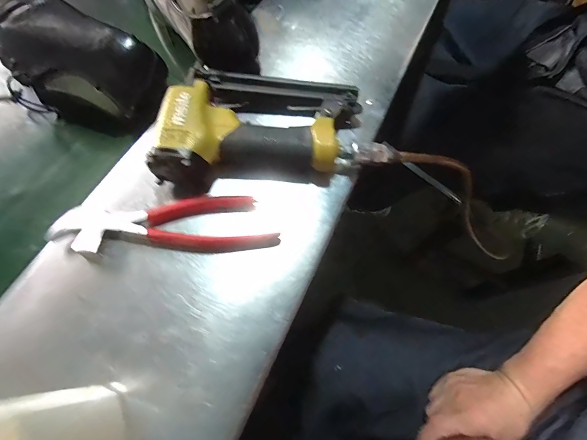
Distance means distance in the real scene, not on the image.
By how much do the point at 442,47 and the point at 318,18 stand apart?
30.8 centimetres

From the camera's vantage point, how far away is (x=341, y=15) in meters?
0.427

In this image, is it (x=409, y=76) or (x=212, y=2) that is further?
(x=409, y=76)

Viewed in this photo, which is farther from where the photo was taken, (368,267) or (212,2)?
(368,267)

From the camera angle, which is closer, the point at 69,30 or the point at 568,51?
the point at 69,30

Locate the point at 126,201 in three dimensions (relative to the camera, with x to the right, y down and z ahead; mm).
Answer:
(-155, -17, 292)

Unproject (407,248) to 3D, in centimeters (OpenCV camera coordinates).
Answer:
(36.6, 9.3, 101.3)

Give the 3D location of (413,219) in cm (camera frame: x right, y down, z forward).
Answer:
(37.1, -0.2, 97.3)

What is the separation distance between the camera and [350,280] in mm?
1063

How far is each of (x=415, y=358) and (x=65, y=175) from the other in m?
0.507

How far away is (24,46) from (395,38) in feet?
1.420

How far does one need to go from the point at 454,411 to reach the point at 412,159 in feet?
0.959

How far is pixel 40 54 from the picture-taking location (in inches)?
13.15

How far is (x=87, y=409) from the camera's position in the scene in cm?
19.7

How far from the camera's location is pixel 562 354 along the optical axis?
13.82 inches

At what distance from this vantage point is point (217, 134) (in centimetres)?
29.1

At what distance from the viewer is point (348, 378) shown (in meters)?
0.449

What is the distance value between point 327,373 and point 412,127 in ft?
1.487

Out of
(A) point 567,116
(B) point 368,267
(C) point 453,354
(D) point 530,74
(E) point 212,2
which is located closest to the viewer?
(E) point 212,2

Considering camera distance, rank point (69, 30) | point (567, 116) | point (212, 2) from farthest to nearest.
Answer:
point (567, 116) → point (69, 30) → point (212, 2)

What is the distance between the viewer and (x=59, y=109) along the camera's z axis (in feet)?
1.207

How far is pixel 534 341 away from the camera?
0.382 meters

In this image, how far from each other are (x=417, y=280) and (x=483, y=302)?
19.1 cm
